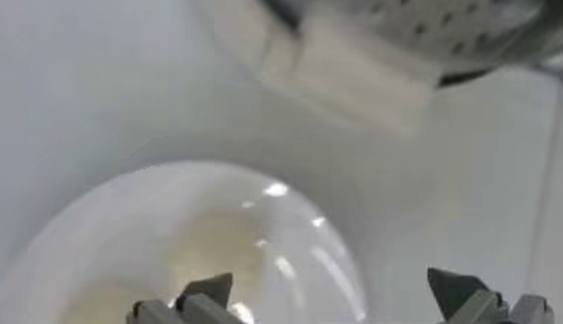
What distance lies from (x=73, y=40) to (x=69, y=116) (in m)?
0.061

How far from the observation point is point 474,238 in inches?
19.50

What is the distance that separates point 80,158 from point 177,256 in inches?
4.33

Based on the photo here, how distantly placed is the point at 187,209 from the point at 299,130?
123 mm

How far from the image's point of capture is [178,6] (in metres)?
0.418

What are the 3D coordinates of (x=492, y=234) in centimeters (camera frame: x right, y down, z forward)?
(22.6, 7.7, 50.1)

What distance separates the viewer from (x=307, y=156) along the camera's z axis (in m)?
0.447

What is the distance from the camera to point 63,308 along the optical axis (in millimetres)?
386

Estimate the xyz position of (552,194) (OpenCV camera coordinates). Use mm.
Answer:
(300, 36, 514)

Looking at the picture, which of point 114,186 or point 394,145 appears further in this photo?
point 394,145

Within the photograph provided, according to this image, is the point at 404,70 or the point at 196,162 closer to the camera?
the point at 404,70

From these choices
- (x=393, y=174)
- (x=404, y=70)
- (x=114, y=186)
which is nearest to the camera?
(x=404, y=70)

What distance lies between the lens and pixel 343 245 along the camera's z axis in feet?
1.413

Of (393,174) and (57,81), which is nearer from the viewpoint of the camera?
(57,81)

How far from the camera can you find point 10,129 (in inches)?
15.10

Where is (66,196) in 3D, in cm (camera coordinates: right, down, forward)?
(-16.9, 2.7, 39.2)

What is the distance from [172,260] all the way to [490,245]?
0.327m

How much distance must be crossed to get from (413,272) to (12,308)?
1.147 feet

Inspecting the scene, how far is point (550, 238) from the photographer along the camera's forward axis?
504mm

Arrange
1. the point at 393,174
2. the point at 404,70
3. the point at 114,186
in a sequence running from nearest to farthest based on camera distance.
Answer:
the point at 404,70, the point at 114,186, the point at 393,174

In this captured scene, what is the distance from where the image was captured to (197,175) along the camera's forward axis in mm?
401

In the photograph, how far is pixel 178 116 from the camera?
0.417 meters

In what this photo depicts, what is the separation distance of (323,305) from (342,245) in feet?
0.192
